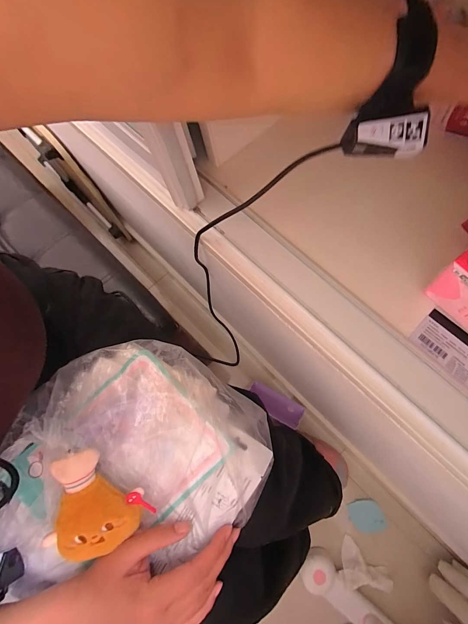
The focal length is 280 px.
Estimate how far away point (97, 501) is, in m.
0.246
